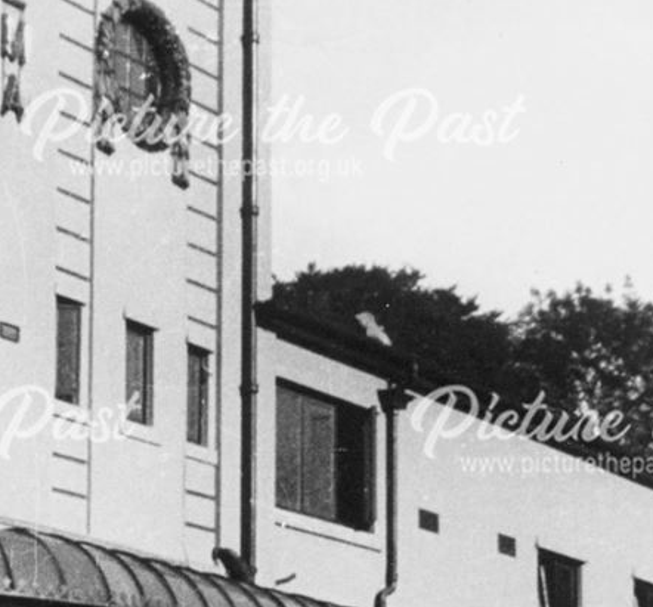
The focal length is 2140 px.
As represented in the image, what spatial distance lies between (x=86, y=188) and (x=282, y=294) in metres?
17.4

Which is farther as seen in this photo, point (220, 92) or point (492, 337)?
point (492, 337)

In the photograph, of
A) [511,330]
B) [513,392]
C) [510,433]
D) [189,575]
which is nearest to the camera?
[189,575]

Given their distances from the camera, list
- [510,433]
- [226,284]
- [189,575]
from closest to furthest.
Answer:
[189,575], [226,284], [510,433]

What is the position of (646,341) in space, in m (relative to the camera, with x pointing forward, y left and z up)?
(53.01, -7.88, -0.95)

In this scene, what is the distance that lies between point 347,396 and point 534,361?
2440 centimetres

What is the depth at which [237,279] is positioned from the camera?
24920 mm

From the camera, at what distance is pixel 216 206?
24840 mm

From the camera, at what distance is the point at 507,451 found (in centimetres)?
3014

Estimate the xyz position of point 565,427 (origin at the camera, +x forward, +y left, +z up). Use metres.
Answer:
(32.19, -3.58, -1.86)

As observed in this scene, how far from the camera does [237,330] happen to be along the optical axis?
24.8 m

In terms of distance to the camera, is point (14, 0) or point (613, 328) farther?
point (613, 328)

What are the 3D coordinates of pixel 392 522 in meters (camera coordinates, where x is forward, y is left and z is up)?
(27.34, -0.84, -2.80)

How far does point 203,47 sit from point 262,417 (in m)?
4.32

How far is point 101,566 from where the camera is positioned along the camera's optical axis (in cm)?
1975

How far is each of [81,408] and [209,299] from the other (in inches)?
114

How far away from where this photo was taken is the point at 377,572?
27100mm

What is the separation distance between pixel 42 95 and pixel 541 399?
11425 mm

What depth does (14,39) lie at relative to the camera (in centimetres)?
2170

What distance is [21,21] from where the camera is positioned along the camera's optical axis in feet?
71.7

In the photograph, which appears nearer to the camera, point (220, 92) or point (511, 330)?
point (220, 92)

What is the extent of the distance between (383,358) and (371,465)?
138cm

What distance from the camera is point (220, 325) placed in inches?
969
